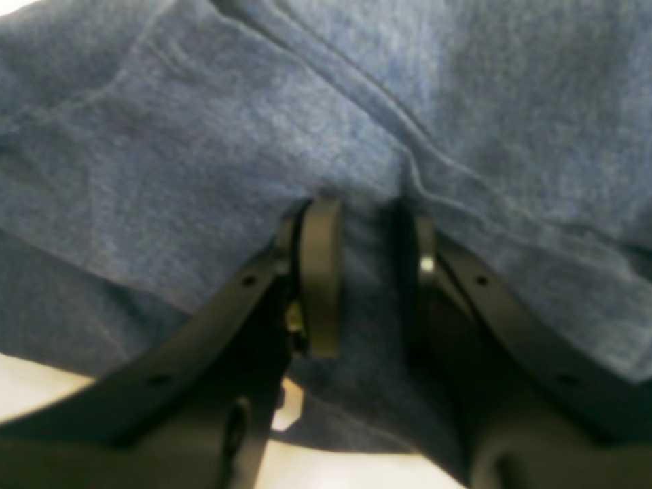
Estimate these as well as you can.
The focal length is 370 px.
**Question:** Find the distance between the point at (562, 125) and the T-shirt at (544, 101).
**Answer:** 0.8 centimetres

**Question:** Pick the nearer of the point at (222, 391) and the T-shirt at (544, 101).
**Answer:** The point at (222, 391)

**Question:** For this image, determine the depth of the point at (354, 45).
**Answer:** 10.5 centimetres

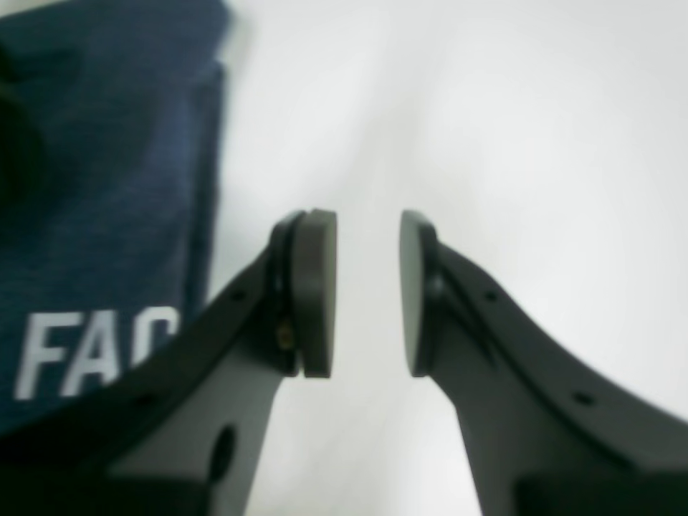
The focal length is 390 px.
**Question:** Find the distance between the point at (668, 362) and the point at (442, 52).
**Answer:** 24.7 centimetres

**Question:** Pick the nearer of the point at (451, 379) and the point at (535, 216).
**Answer:** The point at (451, 379)

**Question:** For this image, determine the depth of the point at (442, 52).
**Answer:** 26.5 centimetres

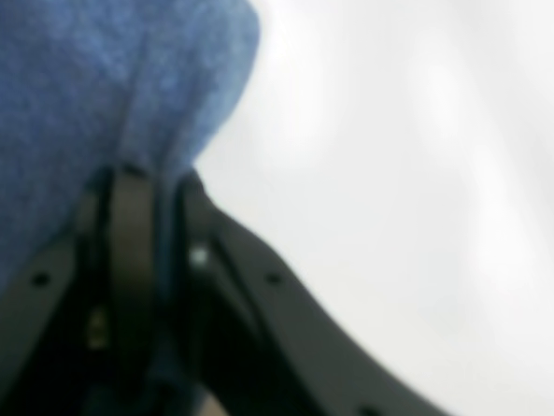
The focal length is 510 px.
**Question:** Find the distance between the point at (307, 351) and the point at (330, 405).
**Answer:** 1.0 centimetres

**Question:** For this image, determine the depth of the point at (307, 351).
**Answer:** 7.0 centimetres

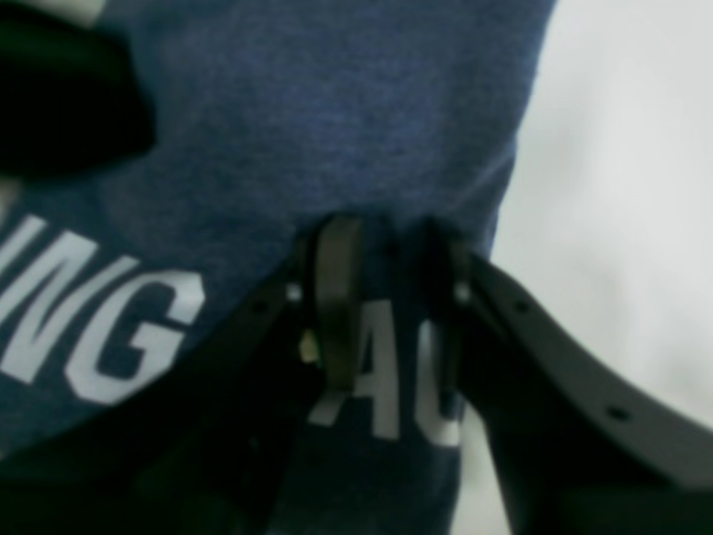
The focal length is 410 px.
**Question:** Find the distance between the T-shirt at (330, 112) and the point at (371, 48).
**Answer:** 2.2 centimetres

**Question:** For this image, determine the depth of the T-shirt at (330, 112).
**Answer:** 11.5 centimetres

